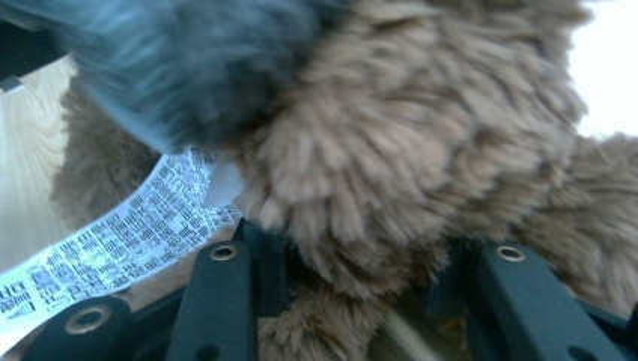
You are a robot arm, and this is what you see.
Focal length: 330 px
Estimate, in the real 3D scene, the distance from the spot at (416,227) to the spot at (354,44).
approximately 4 cm
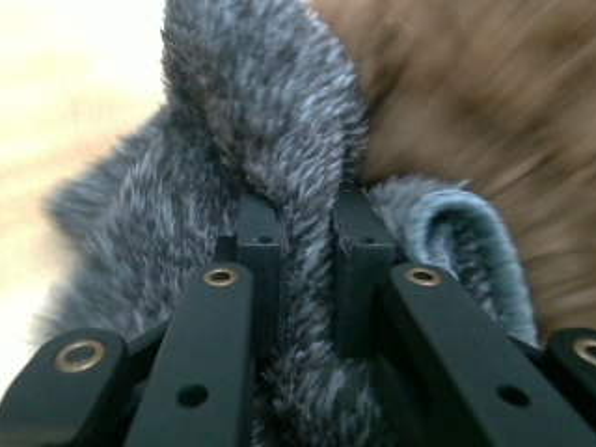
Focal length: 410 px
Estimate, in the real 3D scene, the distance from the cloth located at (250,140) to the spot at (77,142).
approximately 11 cm
